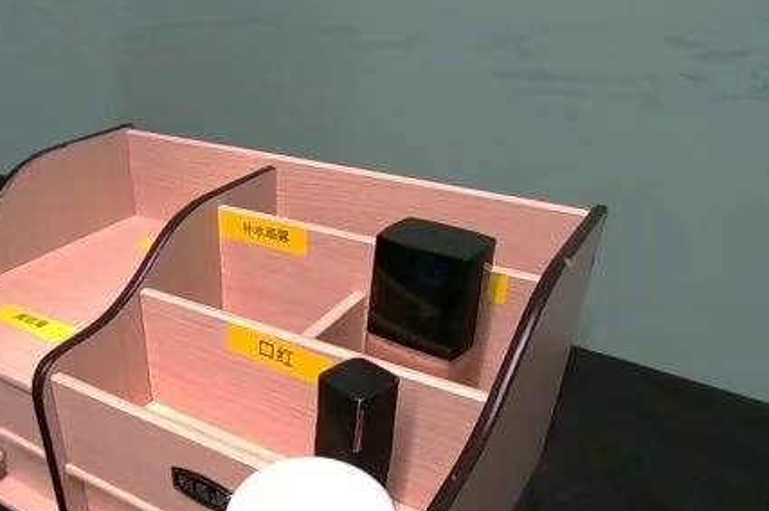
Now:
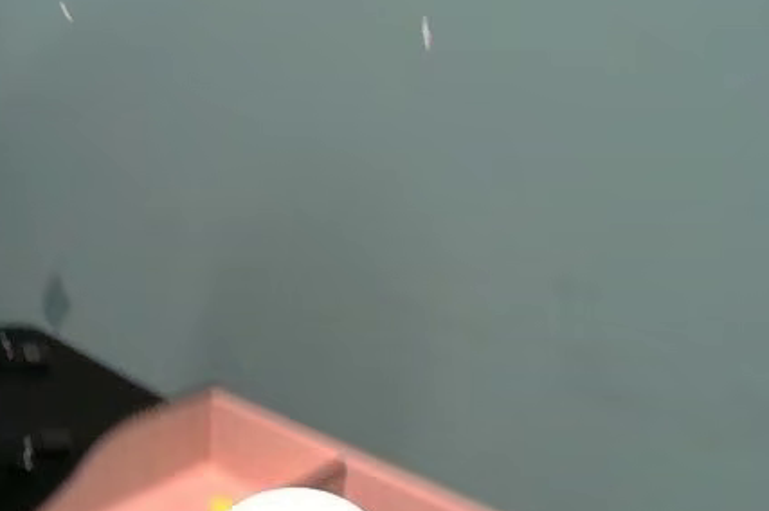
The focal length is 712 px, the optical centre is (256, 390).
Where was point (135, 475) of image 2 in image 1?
[56, 219]
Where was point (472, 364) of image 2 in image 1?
[398, 76]
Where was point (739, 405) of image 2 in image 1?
[671, 50]
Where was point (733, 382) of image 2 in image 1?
[665, 24]
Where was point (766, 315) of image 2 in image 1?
out of view
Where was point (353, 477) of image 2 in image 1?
[285, 176]
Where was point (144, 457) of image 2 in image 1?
[63, 198]
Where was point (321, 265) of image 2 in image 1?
[229, 2]
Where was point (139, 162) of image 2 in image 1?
out of view
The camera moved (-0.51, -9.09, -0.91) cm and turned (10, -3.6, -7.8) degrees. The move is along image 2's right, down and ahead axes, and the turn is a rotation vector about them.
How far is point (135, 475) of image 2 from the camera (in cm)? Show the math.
Same point in image 1: (56, 219)
Lens distortion: small
With the camera's turn undone = (56, 219) rotated by (-10, 3.6, 7.8) degrees = (124, 326)
Disparity in y = 326 - 475 = -149 px
Pixels from centre = 326 - 390 = -64 px
Depth = (focal length * move down - pixels from centre * move ahead) / disparity = (712 * (-9.09) - (-64) * (-0.91)) / (-149) = (-6472.08 - 58.24) / (-149) = -6530.32 / (-149) = 43.8 cm
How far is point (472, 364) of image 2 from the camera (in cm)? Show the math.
Same point in image 1: (398, 76)
Lens distortion: small
With the camera's turn undone = (398, 76) rotated by (-10, 3.6, 7.8) degrees = (467, 235)
Disparity in y = 235 - 364 = -129 px
Pixels from centre = 235 - 390 = -155 px
Depth = (focal length * move down - pixels from centre * move ahead) / disparity = (712 * (-9.09) - (-155) * (-0.91)) / (-129) = (-6472.08 - 141.05) / (-129) = -6613.13 / (-129) = 51.3 cm
